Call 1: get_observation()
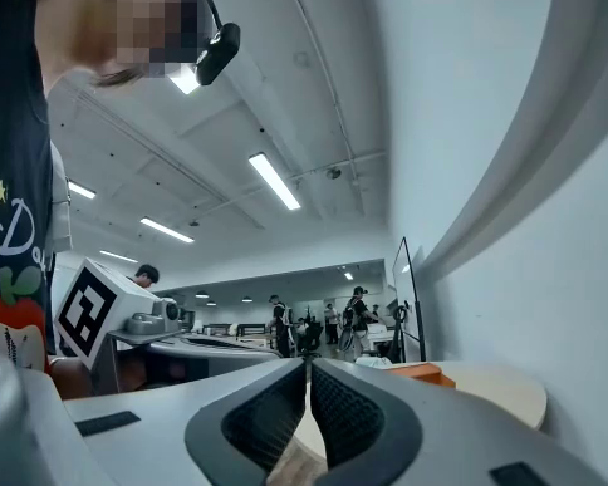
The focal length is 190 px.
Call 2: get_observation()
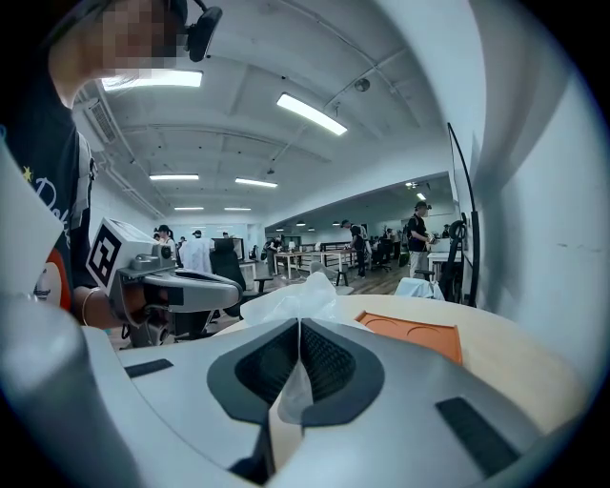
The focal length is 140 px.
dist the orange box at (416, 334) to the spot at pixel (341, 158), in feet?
13.4ft
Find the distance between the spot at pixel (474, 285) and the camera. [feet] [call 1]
2.9ft
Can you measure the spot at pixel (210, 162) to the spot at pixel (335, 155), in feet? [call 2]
11.4ft
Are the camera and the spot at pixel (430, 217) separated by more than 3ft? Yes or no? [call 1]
yes
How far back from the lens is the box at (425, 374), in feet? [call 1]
1.8ft
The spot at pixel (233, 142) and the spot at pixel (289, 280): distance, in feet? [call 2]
13.0ft
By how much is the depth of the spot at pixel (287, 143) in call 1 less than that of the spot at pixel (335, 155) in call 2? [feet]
3.5ft
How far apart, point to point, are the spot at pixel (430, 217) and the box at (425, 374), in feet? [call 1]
3.3ft
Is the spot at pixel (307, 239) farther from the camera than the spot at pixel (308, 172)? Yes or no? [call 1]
yes
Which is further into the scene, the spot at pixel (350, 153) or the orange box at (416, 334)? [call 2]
the spot at pixel (350, 153)
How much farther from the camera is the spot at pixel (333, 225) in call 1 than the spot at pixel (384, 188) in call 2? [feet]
4.3ft
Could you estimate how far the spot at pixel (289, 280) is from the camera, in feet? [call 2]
14.1ft
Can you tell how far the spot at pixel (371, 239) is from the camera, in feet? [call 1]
12.0ft
